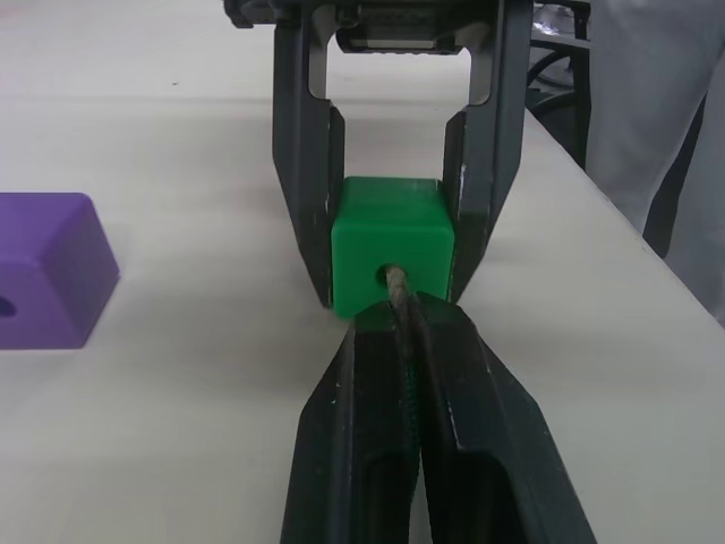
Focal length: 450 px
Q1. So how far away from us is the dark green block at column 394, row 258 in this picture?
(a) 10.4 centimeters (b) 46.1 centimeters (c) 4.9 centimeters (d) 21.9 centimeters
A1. (a)

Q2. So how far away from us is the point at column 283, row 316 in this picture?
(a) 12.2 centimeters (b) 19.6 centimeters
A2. (a)

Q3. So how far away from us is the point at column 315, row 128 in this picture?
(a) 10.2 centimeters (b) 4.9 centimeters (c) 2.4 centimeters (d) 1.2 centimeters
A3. (a)

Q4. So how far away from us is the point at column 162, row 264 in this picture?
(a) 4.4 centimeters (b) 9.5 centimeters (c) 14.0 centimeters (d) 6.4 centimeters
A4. (c)

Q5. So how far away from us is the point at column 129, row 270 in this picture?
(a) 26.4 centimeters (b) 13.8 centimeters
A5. (b)

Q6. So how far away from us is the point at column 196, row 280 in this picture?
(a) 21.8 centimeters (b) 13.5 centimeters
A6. (b)

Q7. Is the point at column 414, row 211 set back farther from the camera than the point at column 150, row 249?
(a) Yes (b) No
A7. (b)

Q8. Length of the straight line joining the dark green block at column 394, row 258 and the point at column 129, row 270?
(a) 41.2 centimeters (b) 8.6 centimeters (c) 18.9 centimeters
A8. (b)

